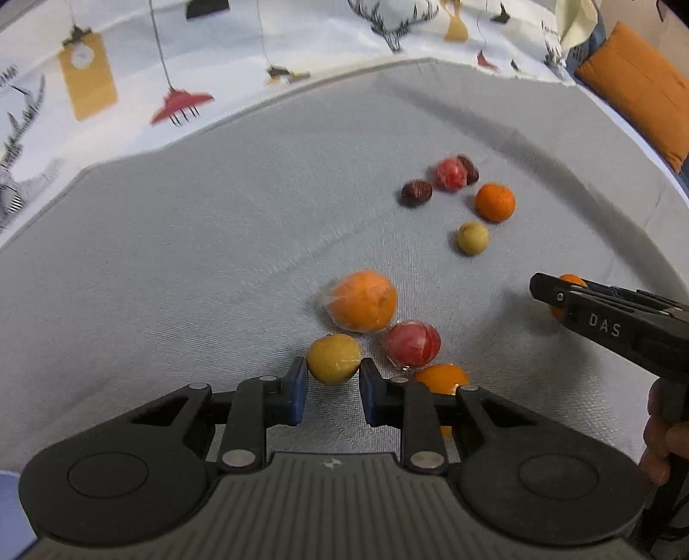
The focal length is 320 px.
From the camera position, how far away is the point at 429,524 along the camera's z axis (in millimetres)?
41

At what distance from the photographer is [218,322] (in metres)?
0.184

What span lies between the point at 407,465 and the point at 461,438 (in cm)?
3.4

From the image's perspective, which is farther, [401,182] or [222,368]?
[401,182]

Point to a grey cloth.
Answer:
(172, 258)

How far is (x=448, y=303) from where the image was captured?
0.678 ft

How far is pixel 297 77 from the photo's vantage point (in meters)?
0.335

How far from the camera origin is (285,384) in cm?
10.7

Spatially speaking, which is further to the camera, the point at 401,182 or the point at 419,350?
the point at 401,182

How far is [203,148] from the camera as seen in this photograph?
0.262 meters

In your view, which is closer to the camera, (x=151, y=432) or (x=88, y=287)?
(x=151, y=432)

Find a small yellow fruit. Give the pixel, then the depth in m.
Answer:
(334,360), 0.140 m

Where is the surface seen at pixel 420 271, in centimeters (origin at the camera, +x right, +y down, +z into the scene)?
(5.9, -1.1, 21.8)

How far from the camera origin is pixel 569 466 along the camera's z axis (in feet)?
0.153

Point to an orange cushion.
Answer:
(642, 86)

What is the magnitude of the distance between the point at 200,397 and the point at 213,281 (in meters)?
0.125

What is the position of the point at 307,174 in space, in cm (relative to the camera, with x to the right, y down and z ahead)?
(-2.3, -9.3, 25.5)

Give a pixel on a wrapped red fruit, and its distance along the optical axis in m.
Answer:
(413, 344), 0.171 m

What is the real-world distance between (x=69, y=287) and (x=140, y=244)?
70mm

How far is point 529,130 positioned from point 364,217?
313 millimetres

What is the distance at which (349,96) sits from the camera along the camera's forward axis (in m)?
0.326
